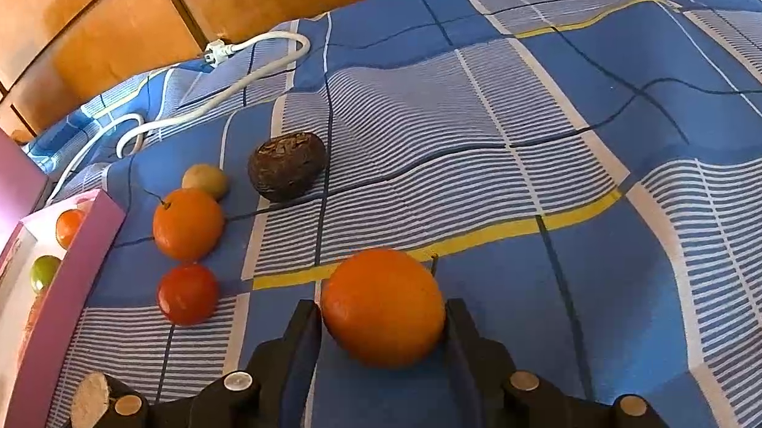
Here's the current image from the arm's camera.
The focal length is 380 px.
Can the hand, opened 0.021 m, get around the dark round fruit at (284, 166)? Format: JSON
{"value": false}

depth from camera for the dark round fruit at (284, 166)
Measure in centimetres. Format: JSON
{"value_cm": 18.5}

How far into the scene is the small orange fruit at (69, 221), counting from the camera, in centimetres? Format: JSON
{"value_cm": 21.5}

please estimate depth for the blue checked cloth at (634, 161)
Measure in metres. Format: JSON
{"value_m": 0.133}

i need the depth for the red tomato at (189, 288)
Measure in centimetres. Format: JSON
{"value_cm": 14.9}

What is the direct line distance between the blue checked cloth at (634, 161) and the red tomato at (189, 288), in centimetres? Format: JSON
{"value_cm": 20.0}

